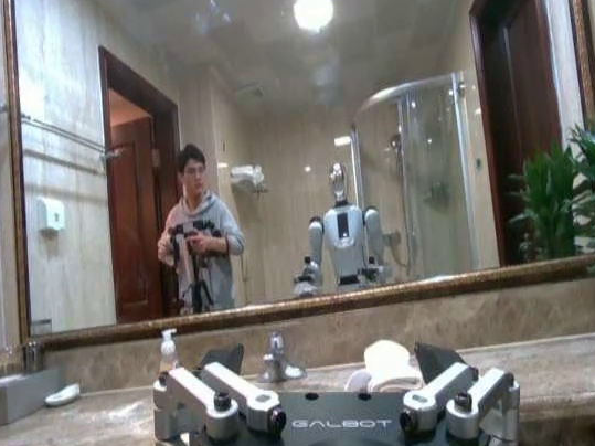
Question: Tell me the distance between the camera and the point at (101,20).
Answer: About 7.0 feet

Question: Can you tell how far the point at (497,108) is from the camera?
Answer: About 6.6 feet

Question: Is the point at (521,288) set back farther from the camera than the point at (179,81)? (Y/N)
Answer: N

